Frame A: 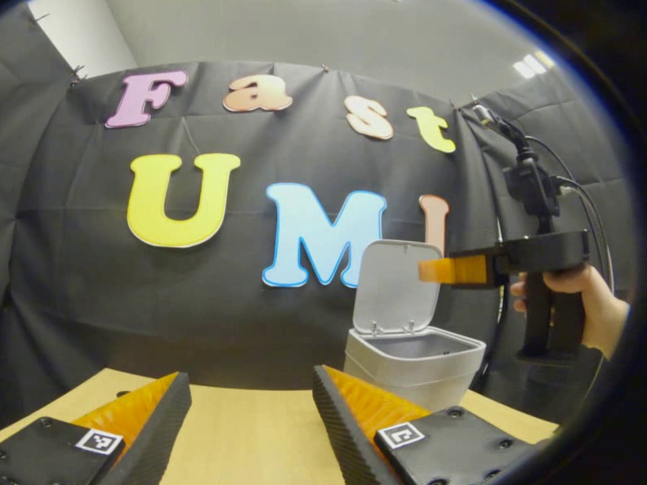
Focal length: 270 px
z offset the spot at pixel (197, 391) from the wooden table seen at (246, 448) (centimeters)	21.6
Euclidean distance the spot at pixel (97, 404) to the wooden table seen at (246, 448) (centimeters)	39.5
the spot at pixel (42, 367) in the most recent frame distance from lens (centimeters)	41.6
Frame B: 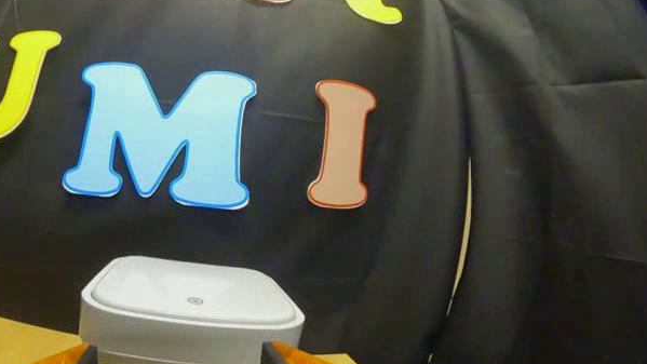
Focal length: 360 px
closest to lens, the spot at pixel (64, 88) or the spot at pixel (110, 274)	spot at pixel (110, 274)
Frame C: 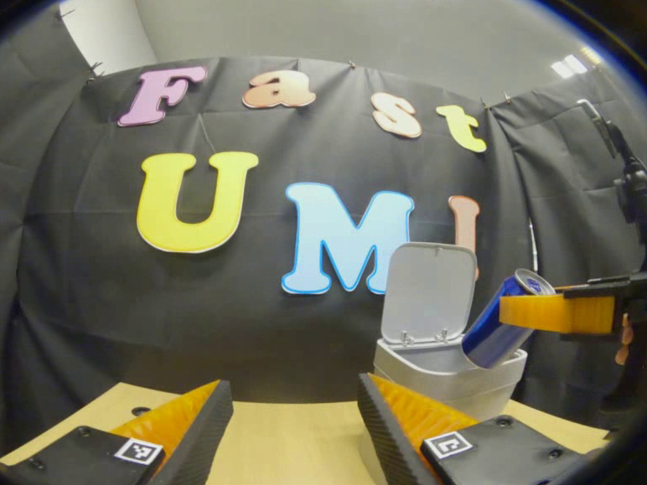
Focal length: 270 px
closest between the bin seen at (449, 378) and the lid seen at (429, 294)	bin
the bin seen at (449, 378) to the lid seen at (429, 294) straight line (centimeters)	25.8
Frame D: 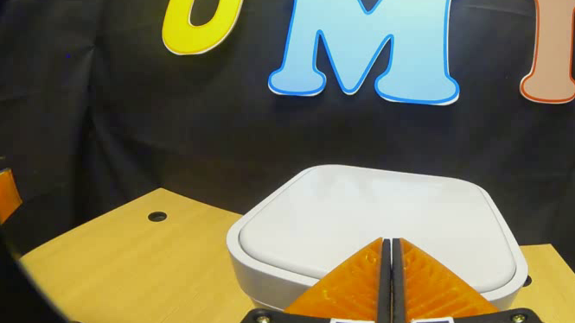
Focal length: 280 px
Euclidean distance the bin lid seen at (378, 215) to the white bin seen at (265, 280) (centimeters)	10.1
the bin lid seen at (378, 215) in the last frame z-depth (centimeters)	19.2
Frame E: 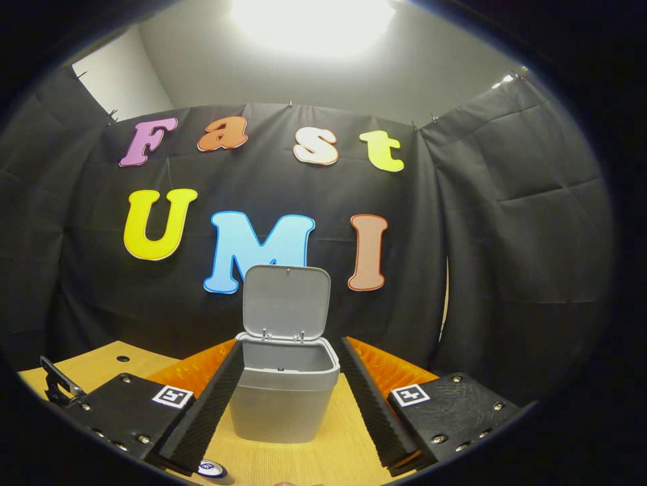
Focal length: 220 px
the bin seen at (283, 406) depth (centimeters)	23.7
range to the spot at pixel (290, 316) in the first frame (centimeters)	75.0
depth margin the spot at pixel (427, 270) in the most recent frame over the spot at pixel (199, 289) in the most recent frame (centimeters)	18.6
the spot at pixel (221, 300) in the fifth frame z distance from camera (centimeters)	59.4
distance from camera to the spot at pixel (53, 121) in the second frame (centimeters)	47.7
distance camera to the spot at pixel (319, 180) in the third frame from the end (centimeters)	80.6
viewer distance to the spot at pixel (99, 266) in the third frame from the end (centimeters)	59.5
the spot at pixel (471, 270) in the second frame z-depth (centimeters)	75.2
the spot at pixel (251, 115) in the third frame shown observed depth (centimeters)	81.5
